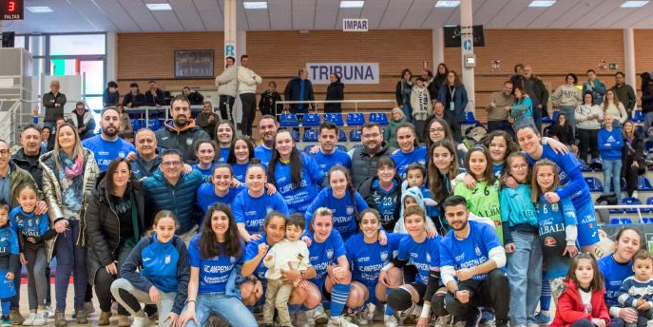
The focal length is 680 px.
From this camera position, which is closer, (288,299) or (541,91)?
(288,299)

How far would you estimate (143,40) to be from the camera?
68.2 feet

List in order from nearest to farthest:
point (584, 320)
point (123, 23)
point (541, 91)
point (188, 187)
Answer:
1. point (584, 320)
2. point (188, 187)
3. point (541, 91)
4. point (123, 23)

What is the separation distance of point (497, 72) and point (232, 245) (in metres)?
17.7

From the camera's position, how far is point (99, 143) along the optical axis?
636cm

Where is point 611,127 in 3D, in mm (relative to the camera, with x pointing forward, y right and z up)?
(12736, 5250, 657)

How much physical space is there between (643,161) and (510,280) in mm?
9695

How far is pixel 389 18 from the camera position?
1906 centimetres

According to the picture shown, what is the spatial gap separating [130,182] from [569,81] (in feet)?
41.6

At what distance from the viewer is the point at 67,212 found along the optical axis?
229 inches

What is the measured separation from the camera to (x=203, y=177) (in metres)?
5.98

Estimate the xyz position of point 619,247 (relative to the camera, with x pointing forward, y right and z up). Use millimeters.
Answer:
(5184, 2190, -629)

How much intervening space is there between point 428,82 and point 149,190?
1048 centimetres

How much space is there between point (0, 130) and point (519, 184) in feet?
37.2

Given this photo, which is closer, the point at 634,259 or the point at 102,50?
the point at 634,259

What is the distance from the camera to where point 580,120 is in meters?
14.1

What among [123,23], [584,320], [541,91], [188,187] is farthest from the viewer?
[123,23]

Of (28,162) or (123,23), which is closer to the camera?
(28,162)

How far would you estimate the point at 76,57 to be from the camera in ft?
67.2

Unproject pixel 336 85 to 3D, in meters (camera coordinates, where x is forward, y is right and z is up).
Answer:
(16.81, 0.23, 1.93)

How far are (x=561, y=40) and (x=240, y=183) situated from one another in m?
18.0

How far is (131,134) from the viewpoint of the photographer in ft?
36.4

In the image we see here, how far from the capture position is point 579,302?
4.92 metres
